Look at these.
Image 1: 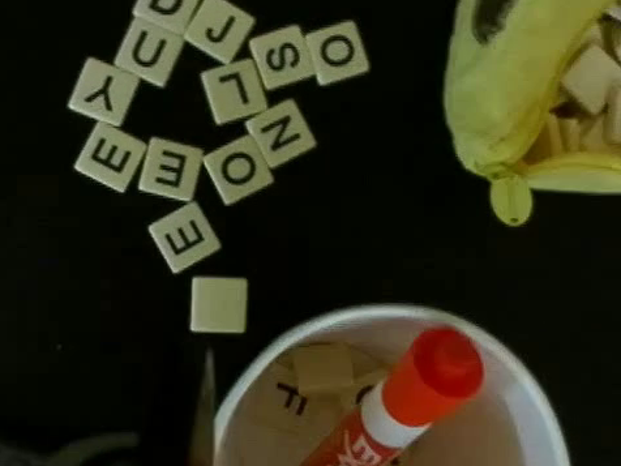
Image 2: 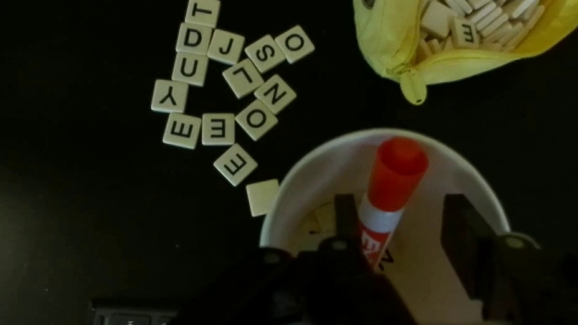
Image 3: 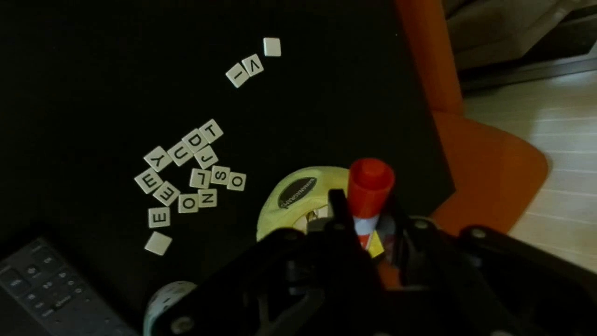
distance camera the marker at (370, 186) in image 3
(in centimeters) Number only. 14.9
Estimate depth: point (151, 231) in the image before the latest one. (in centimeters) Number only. 26.0
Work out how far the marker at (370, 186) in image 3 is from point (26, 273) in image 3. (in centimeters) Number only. 28.2
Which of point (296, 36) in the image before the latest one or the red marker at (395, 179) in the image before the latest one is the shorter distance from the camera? red marker at (395, 179) in the image before the latest one
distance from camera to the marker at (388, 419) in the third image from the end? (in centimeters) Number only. 23.4
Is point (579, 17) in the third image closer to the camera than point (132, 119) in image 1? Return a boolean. false
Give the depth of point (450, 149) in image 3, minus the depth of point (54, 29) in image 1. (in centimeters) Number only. 49.7
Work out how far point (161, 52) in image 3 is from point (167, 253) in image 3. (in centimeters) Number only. 19.3
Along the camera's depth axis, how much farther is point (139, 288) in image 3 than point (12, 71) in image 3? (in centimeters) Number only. 6.0
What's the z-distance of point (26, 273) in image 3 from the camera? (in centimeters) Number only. 26.8
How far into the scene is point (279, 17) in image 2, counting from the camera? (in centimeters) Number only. 28.7
